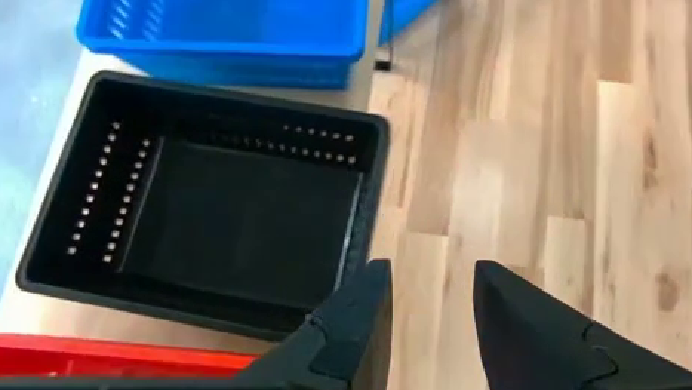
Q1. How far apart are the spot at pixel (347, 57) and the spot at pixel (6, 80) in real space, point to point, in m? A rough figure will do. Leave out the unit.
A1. 1.64

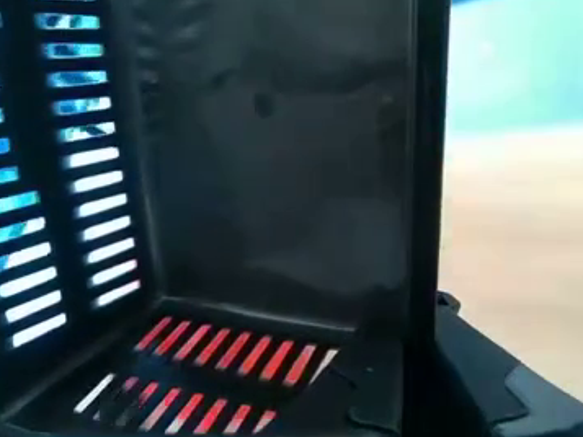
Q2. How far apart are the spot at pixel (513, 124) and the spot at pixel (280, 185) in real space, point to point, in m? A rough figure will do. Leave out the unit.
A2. 0.21

